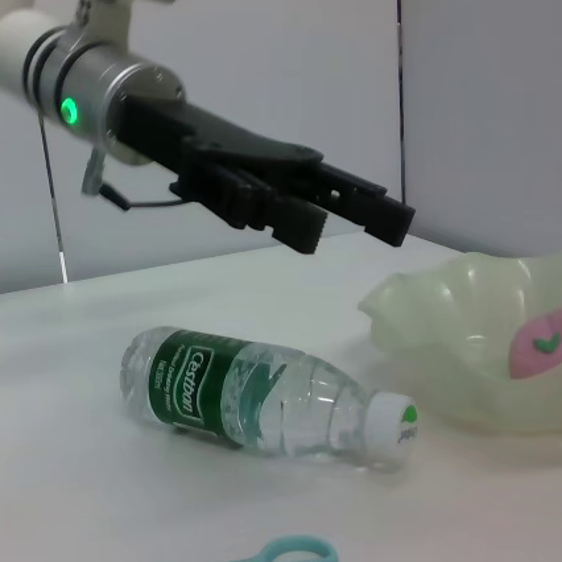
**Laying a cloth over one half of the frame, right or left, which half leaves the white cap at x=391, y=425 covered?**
right

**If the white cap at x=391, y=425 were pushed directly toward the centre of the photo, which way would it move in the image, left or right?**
left

